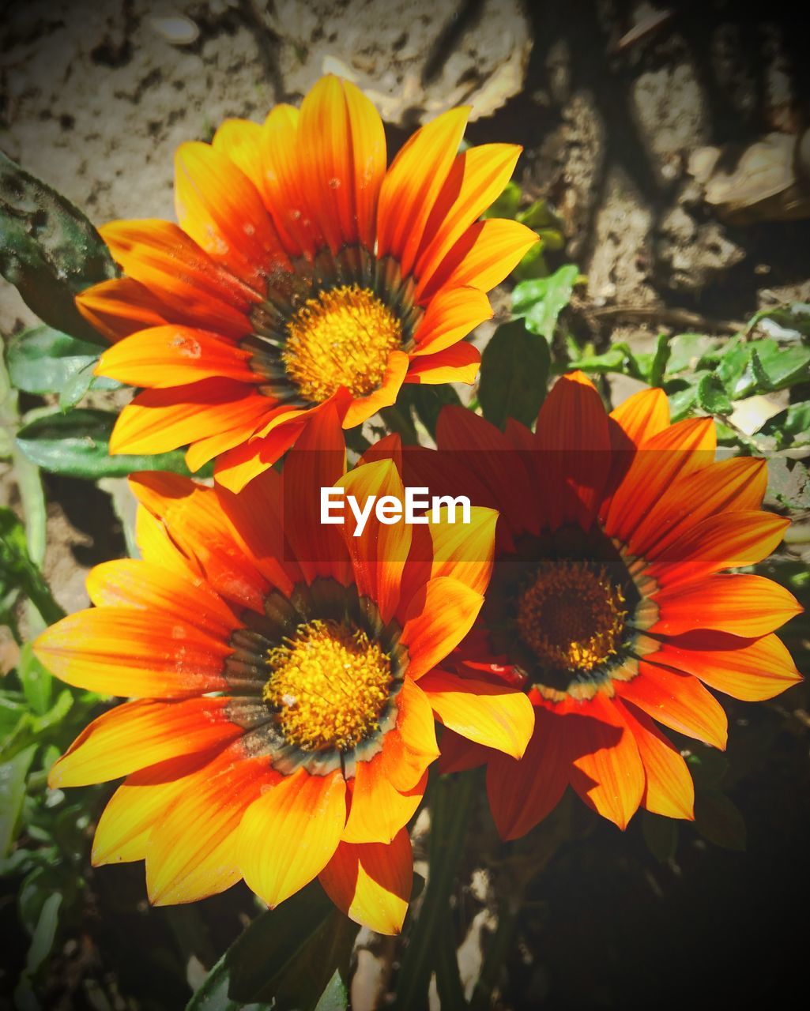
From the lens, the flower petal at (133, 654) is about 6.9 inches away.
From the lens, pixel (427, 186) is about 7.1 inches away.
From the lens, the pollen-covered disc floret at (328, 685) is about 7.3 inches away.
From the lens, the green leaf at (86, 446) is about 8.5 inches away.
